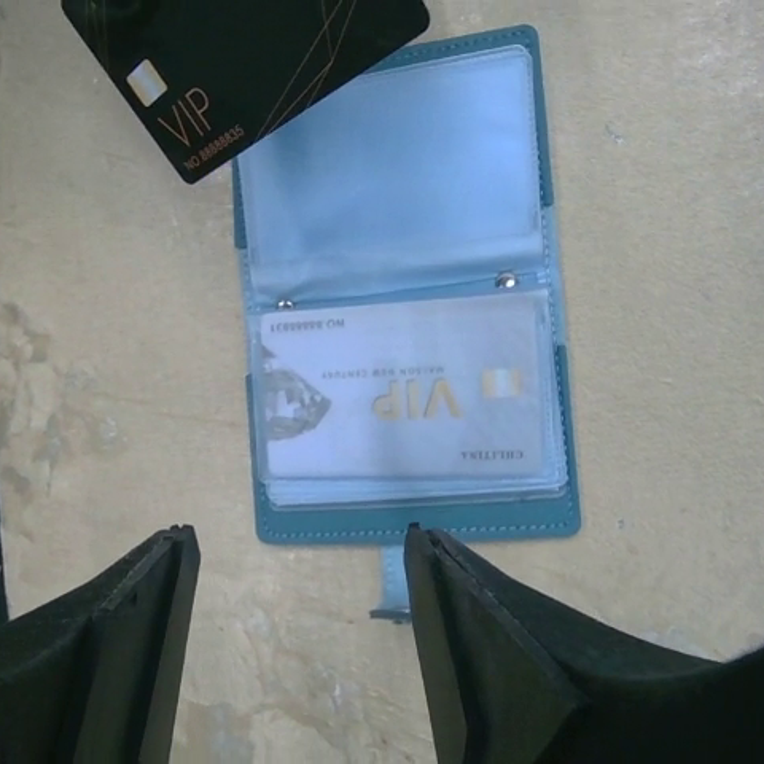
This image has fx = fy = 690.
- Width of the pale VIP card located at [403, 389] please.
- Roughly 5.5 centimetres.
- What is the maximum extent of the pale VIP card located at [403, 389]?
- close to 9.2 centimetres
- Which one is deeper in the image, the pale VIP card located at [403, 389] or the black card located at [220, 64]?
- It would be the pale VIP card.
